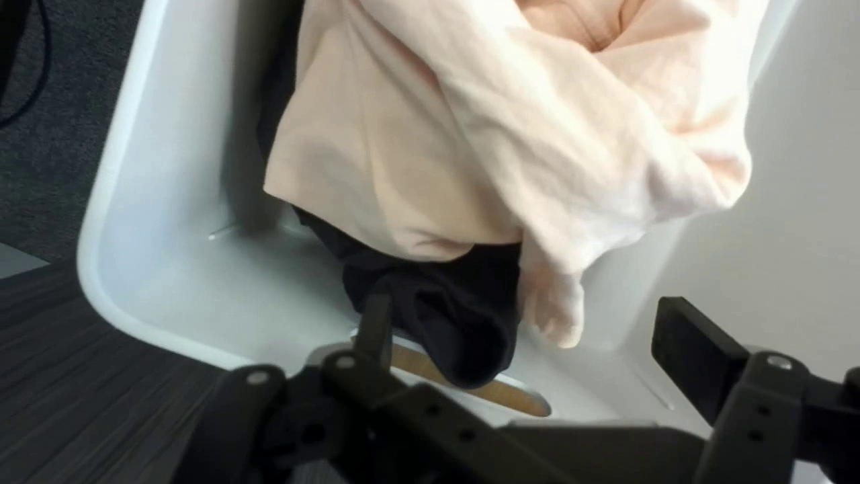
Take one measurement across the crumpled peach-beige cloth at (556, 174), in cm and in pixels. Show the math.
Physical size ≈ 18.6 cm
Opposite edges: (265, 174), (750, 174)
Apparent size = 750 - 265 = 485 px
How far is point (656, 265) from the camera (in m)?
0.336
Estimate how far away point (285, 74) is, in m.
0.233
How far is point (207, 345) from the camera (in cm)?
17.3
